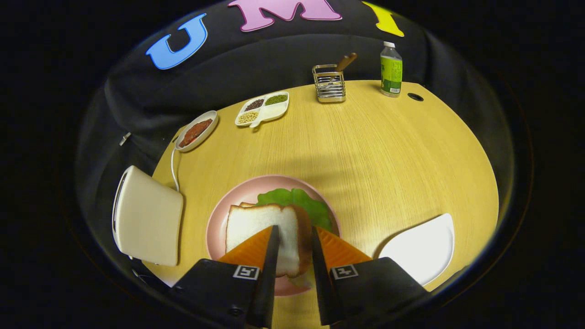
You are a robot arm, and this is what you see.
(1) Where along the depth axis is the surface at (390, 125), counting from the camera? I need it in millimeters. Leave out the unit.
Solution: 255
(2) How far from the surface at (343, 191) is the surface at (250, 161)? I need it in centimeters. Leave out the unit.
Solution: 18.9
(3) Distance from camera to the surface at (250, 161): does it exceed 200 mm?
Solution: Yes.
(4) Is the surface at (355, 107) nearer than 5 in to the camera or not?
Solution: No.
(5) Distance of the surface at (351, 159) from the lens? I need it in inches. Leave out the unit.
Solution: 9.3
